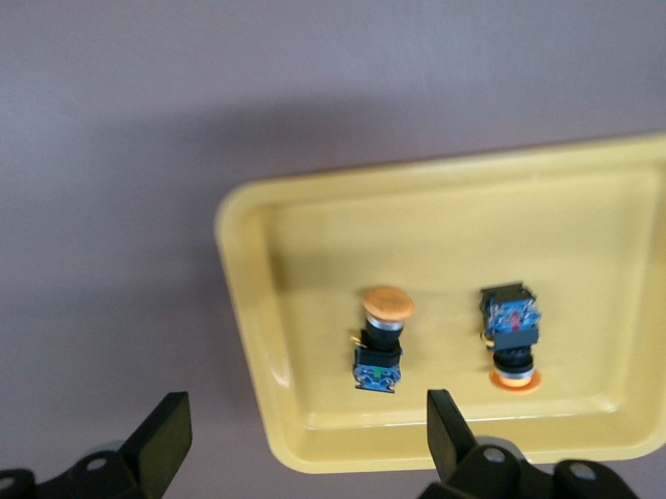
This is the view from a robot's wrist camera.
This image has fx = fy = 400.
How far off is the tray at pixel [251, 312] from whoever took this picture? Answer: The camera is 0.30m from the tray at pixel [251, 312].
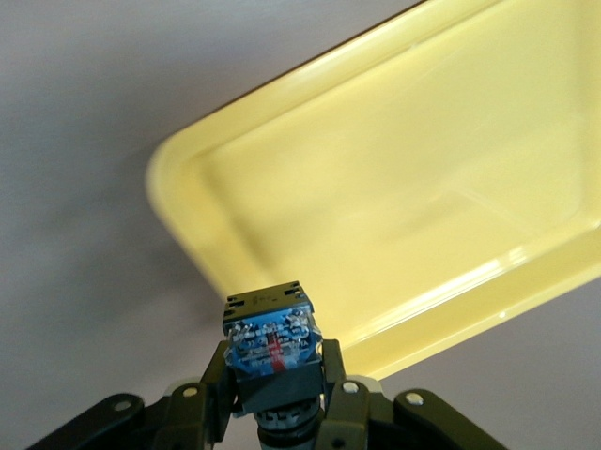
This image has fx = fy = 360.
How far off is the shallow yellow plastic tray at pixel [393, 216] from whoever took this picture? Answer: The camera is 0.28m from the shallow yellow plastic tray at pixel [393, 216].
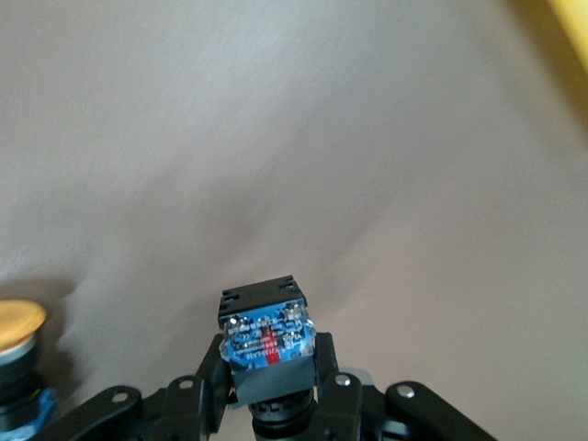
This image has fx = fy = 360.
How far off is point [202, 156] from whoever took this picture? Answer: The camera is 0.20m from point [202, 156].
